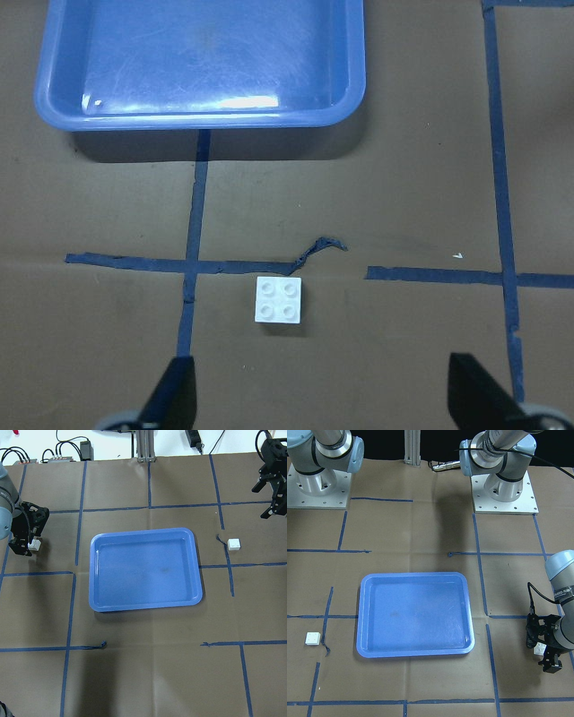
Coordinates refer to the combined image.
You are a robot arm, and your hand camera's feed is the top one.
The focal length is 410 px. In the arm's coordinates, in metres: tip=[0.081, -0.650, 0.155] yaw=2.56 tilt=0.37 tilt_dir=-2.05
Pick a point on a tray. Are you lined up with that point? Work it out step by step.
Tray: pixel (197, 63)
Spot straight below the gripper: (315, 350)
Offset right in the image ~ -0.095 m
Offset up in the image ~ 0.241 m
Image right, in the arm's axes = (cos(yaw), sin(yaw)) = (cos(2.56), sin(2.56)) = (-0.836, 0.549)
Image up, in the arm's axes = (-sin(yaw), cos(yaw)) = (-0.549, -0.836)
Move = offset right * image right + offset up * image up = -0.095 * (-0.836, 0.549) + 0.241 * (-0.549, -0.836) = (-0.053, -0.254) m
Goal = tip + move = (0.081, -0.650) + (-0.053, -0.254) = (0.028, -0.904) m
Length of the move = sqrt((-0.053)**2 + (-0.254)**2) = 0.259 m
Lined up (within 0.02 m)? 0.259 >= 0.02, so no
